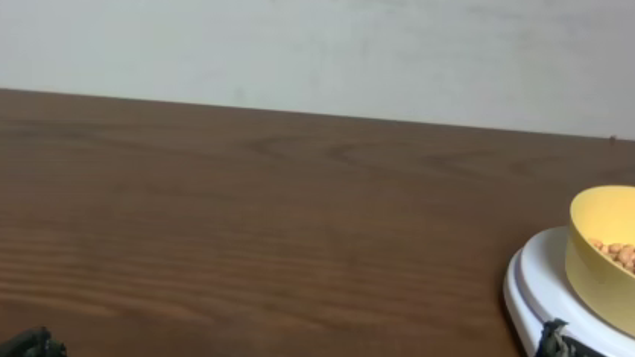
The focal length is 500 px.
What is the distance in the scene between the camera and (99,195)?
41.9 cm

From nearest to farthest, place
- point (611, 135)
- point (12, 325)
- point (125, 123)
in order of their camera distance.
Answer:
point (12, 325) < point (125, 123) < point (611, 135)

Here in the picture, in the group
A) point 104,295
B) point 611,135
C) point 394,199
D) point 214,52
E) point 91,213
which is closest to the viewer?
point 104,295

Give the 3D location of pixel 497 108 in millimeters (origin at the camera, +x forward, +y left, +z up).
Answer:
(622, -224, 87)

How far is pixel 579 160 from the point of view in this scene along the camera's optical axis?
58.3 cm

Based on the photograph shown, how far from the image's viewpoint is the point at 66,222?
15.04 inches

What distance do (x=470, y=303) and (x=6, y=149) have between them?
0.442 metres

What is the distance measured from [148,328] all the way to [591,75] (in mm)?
570

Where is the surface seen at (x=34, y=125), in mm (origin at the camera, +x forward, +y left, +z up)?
(516, 302, 57)

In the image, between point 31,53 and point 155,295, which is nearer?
point 155,295

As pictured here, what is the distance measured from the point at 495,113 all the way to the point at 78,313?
519mm

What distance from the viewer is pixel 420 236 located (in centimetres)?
41.9

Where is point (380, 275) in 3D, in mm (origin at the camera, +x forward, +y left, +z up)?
(369, -47, -73)

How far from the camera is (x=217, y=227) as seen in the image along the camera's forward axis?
399mm

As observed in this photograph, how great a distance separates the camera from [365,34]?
57.2cm

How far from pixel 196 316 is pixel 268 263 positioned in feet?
0.233

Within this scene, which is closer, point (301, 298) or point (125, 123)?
point (301, 298)

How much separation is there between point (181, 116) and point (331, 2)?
0.705 ft

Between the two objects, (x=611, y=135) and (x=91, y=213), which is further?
(x=611, y=135)

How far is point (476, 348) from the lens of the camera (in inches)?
12.54

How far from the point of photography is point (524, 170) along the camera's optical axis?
21.44 inches

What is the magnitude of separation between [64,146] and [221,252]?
0.756 ft

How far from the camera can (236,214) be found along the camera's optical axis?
416mm
